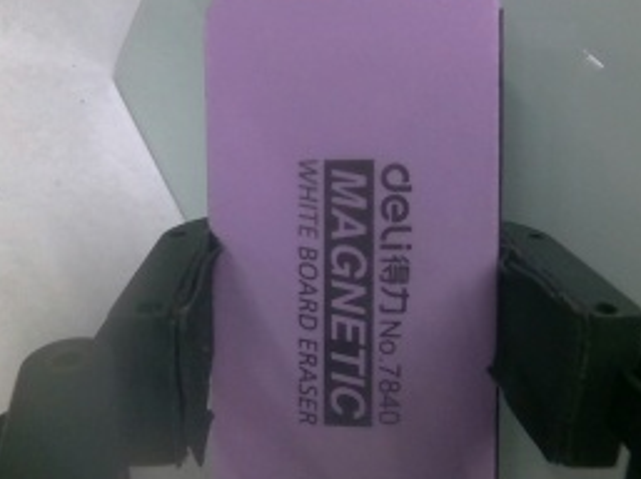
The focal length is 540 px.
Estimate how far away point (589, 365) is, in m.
0.064
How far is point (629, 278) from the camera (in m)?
0.093
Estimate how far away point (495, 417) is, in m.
0.079
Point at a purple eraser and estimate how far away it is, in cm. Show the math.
Pixel: (355, 51)
Endpoints: (223, 244), (497, 244)
Span in pixels = 497 − 223 = 274 px
Physical span ≈ 4.1 cm
Distance = focal length × physical span ÷ span in pixels = 540 × 4.1 ÷ 274 = 8.1 cm
